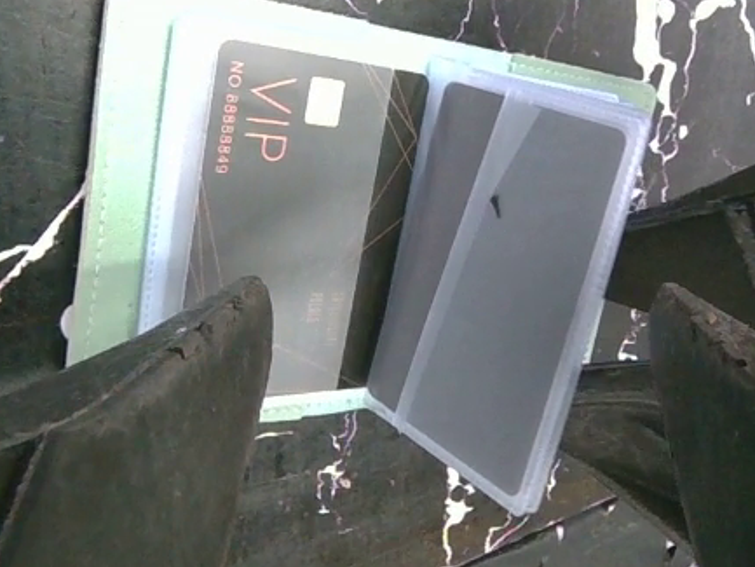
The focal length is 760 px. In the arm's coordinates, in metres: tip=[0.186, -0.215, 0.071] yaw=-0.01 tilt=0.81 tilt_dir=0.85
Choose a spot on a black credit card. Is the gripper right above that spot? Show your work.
Black credit card: at (316, 114)
Spot straight below the gripper: (339, 225)
Gap right in the picture ≈ -0.004 m
Gap up in the picture ≈ 0.029 m
Picture right, in the arm's axes = (cos(yaw), sin(yaw)) = (cos(-0.01), sin(-0.01)) = (1.000, -0.010)
Picture up, in the arm's axes = (-sin(yaw), cos(yaw)) = (0.010, 1.000)
Move = gap right × picture right + gap up × picture up = -0.004 × (1.000, -0.010) + 0.029 × (0.010, 1.000) = (-0.004, 0.029) m
New position = tip + move = (0.186, -0.215) + (-0.004, 0.029) = (0.182, -0.186) m
Distance to move = √((-0.004)² + 0.029²) = 0.029 m
Lined up (within 0.02 m)? 0.029 ≥ 0.02, so no
